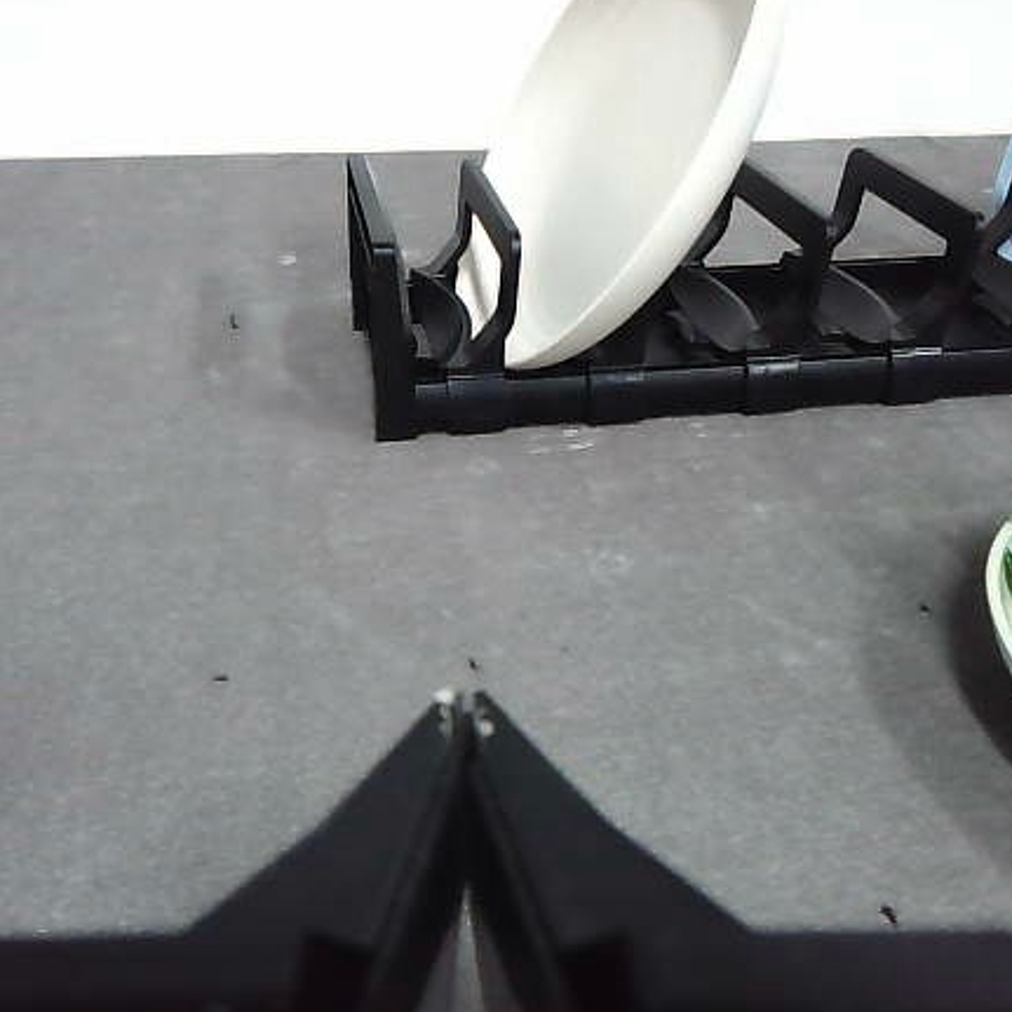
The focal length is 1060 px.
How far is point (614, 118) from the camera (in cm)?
46.1
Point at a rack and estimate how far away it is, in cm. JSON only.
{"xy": [975, 313], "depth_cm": 49.6}
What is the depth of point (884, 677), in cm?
31.4
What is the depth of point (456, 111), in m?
0.742
